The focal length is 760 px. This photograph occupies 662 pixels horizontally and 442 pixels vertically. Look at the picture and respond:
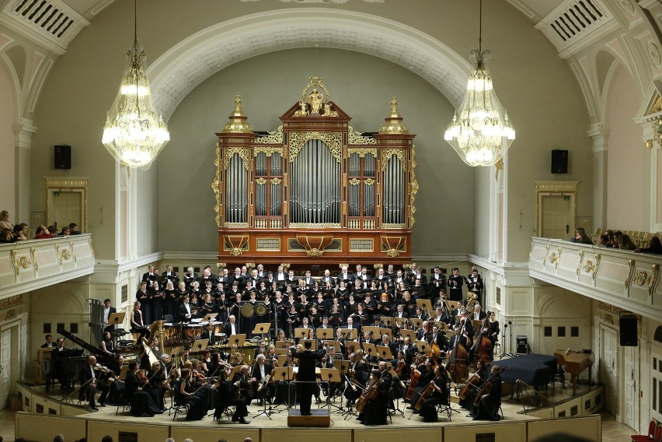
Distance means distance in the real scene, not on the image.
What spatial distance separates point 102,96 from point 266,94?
17.5 ft

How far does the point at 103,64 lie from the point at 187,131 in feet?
13.8

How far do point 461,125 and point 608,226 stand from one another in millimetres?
7021

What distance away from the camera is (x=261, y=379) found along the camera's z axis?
569 inches

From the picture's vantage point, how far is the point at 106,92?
1825cm

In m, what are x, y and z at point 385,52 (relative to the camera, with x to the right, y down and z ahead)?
(1.50, -4.67, 21.14)

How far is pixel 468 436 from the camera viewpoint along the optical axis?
12289 mm

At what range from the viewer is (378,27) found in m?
18.5

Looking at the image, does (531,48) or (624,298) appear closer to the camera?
(624,298)

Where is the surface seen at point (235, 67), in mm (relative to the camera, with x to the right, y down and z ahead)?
(-2784, -4451, 22078)

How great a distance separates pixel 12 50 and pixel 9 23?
147 centimetres

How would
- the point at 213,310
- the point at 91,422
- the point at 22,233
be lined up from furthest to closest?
1. the point at 213,310
2. the point at 22,233
3. the point at 91,422

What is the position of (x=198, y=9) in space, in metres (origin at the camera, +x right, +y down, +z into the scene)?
(-3.20, -5.09, 18.38)

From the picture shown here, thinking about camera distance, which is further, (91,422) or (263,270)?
(263,270)

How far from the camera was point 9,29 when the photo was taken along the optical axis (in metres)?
15.6

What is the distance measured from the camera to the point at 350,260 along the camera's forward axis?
20922mm

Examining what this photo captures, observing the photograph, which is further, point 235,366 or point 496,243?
point 496,243

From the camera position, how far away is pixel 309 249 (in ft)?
68.5

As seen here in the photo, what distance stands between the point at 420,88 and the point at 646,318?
9999 mm

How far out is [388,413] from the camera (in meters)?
13.7

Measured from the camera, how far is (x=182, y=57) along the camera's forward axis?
60.8 feet

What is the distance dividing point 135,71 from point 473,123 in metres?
5.61

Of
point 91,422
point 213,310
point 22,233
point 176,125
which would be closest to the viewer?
point 91,422
